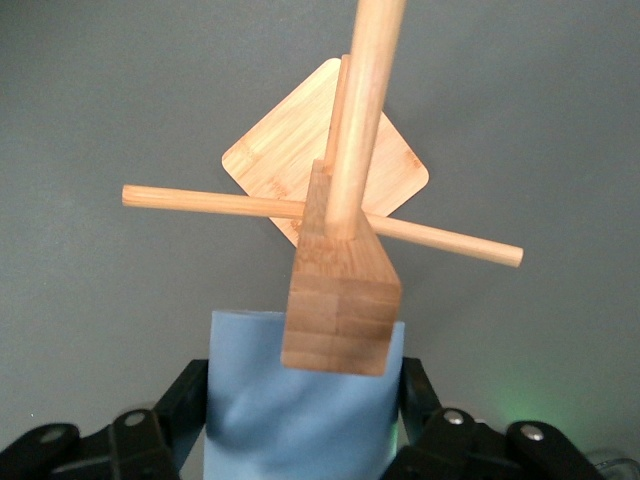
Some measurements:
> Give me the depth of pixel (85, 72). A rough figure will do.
38 centimeters, roughly.
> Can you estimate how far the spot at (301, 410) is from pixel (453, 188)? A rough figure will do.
roughly 36 centimeters
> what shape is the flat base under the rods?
square with rounded corners
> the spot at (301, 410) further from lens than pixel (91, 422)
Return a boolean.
false
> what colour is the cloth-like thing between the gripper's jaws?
light blue
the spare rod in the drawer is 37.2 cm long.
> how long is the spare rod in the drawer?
the spare rod is 37.2 cm long.
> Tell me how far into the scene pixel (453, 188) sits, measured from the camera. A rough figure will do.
I'd say 42 centimeters.
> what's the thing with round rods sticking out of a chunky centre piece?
a wooden stand
